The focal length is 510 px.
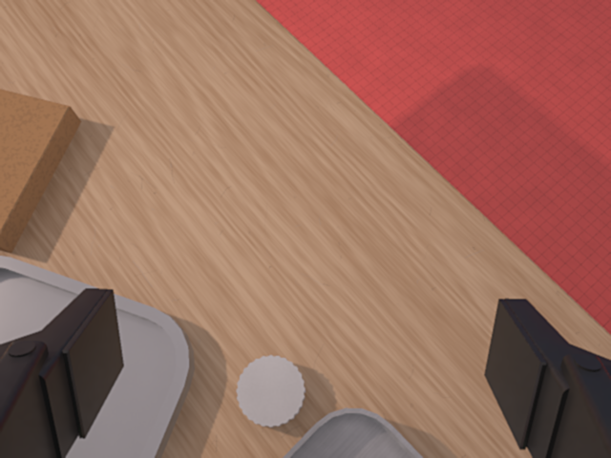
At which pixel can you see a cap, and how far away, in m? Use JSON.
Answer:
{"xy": [270, 391], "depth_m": 0.299}

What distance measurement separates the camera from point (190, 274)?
0.340 m

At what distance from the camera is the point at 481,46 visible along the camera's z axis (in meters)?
1.180

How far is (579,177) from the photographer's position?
105.0cm

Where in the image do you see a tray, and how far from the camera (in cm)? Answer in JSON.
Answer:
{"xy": [144, 375], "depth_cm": 31.3}

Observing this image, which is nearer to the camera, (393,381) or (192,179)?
(393,381)

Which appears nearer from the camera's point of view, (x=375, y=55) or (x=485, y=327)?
(x=485, y=327)

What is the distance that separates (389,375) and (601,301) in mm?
812

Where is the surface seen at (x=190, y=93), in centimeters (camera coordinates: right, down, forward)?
(-8.9, -10.5, 39.5)

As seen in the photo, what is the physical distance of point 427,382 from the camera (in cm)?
31.2

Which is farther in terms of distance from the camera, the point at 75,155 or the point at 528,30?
the point at 528,30

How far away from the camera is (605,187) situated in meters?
1.041

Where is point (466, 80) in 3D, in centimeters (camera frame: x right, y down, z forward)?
(35.9, -33.1, 114.5)

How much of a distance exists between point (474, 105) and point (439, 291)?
89.1 centimetres

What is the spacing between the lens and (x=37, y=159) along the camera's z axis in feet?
1.152

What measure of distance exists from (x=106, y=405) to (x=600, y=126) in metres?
1.133

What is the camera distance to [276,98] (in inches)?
15.43

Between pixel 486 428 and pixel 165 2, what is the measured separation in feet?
1.316

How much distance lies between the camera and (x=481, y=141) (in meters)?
1.085
